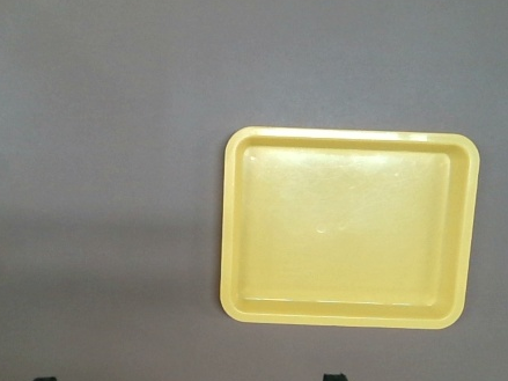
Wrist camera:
Q1. width of the shallow yellow plastic tray, in inches? Round it. Leave out the unit.
A1. 13

Q2. How much distance separates the camera from the shallow yellow plastic tray, in inches? Round it. Leave out the unit.
A2. 25

